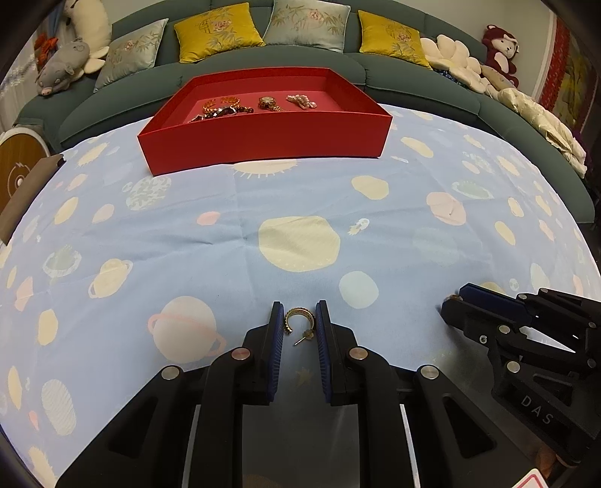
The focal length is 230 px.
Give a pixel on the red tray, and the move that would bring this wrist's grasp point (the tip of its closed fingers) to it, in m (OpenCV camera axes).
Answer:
[263, 139], offset (-0.034, -0.135, 0.058)

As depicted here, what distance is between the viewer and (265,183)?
18.8 cm

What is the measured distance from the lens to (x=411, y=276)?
0.145 meters

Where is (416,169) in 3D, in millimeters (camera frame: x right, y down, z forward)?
(126, -91, 222)

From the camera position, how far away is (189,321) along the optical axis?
120 millimetres

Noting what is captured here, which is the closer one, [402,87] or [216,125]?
[216,125]

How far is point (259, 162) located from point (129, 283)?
0.503 ft

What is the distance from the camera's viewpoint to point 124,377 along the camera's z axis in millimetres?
93

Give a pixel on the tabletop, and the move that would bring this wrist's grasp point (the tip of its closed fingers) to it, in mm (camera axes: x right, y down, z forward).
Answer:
(301, 210), offset (0, -66, 42)

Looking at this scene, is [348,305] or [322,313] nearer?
[322,313]

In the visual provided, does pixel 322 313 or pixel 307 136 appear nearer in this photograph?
pixel 322 313

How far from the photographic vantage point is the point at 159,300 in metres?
0.125

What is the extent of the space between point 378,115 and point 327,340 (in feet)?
0.643

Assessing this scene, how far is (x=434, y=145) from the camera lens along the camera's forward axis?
0.881 ft

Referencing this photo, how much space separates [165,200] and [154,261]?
0.064 metres

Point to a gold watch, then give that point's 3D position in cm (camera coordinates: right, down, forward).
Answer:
[268, 102], at (-4.7, -21.0, 27.6)

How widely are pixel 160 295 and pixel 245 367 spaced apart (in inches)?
3.50

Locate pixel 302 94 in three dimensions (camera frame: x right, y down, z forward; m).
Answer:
(0.001, -0.272, 0.334)

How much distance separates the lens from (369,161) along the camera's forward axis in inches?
8.67

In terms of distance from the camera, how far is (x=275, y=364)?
8.3 centimetres
